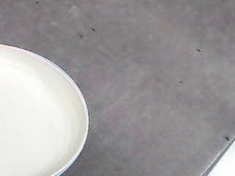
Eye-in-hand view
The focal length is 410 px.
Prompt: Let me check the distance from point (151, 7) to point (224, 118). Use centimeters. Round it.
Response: Roughly 23 centimetres.

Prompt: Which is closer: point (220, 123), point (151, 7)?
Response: Point (220, 123) is closer.

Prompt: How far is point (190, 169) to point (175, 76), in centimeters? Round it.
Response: Straight line: 15 centimetres.

